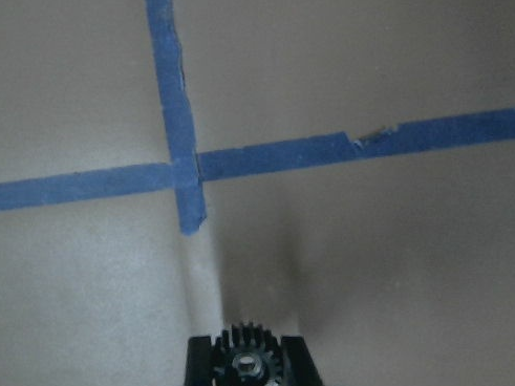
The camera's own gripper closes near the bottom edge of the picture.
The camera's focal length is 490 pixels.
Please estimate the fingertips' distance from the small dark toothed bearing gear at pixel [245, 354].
I estimate 0.7 in.
